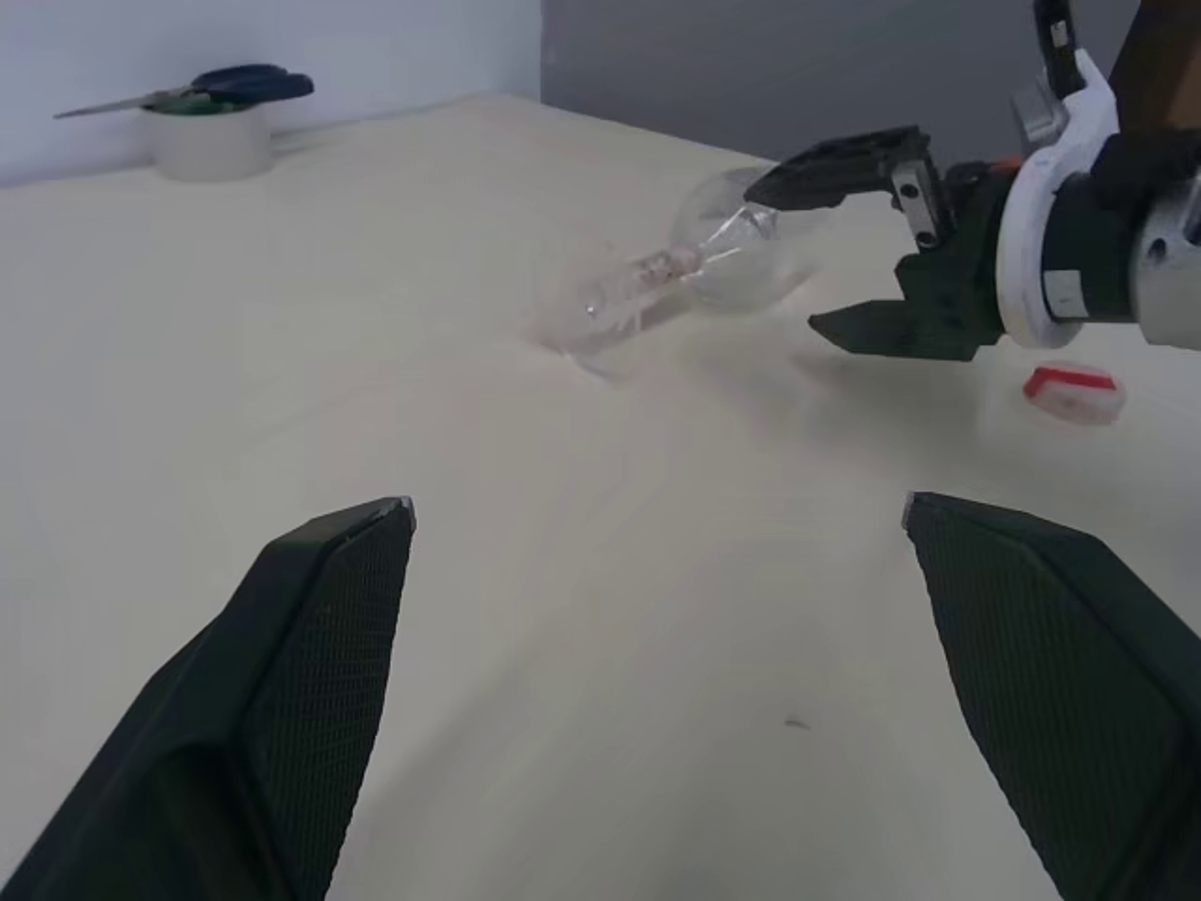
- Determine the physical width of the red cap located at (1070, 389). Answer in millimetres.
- 26 mm
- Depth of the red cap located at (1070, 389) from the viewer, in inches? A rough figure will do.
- 13 in
